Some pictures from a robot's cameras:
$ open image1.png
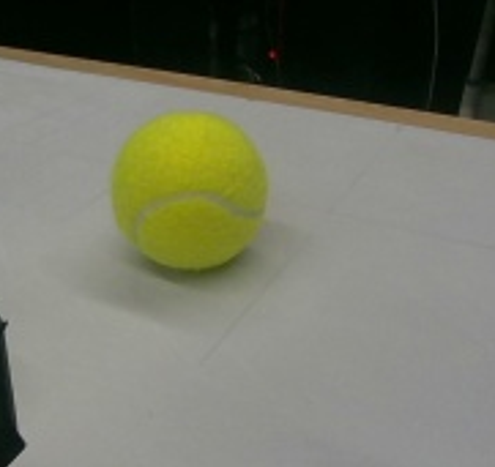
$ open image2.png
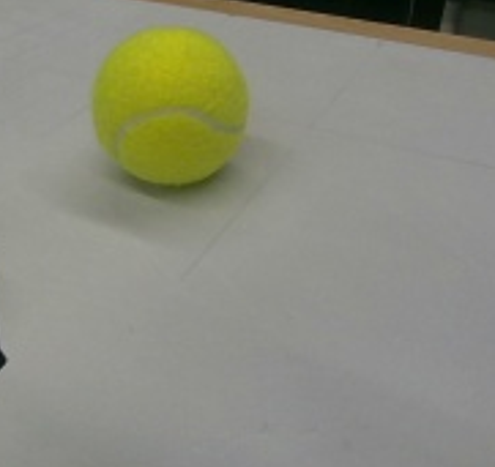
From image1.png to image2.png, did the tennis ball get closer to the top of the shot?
Yes.
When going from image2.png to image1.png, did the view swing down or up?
Up.
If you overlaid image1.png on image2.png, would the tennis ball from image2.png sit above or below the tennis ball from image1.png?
Above.
